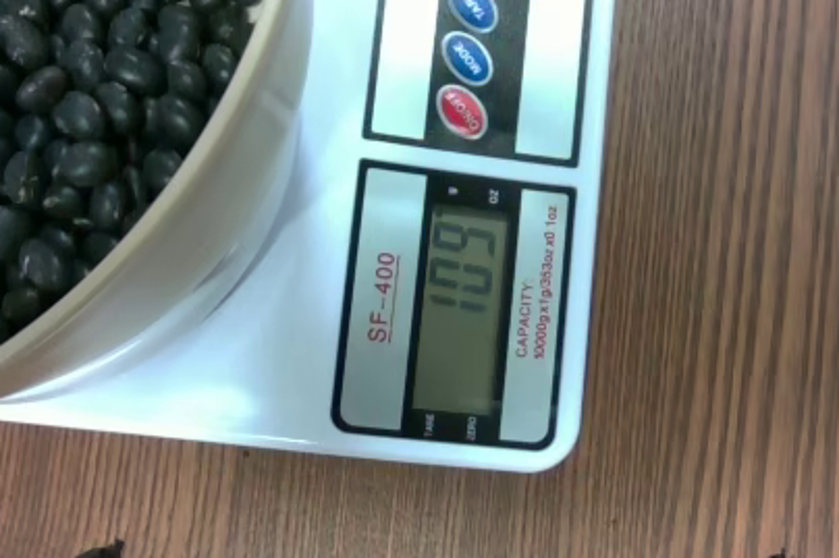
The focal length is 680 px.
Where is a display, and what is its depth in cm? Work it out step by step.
Position in the image: (466, 233)
Edge pixels: (452, 411), (471, 208)
Size in pixels = √((471 − 452)² + (411 − 208)²) = 204 px
Physical size ≈ 5.1 cm
Distance from the camera = focal length × physical size ÷ size in pixels = 680 × 5.1 ÷ 204 = 17.0 cm
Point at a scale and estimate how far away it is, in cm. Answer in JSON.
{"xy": [391, 341], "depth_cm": 16.5}
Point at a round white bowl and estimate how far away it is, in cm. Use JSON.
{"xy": [202, 227], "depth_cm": 9.8}
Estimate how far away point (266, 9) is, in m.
0.086
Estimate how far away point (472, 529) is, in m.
0.182
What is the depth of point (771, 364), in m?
0.184
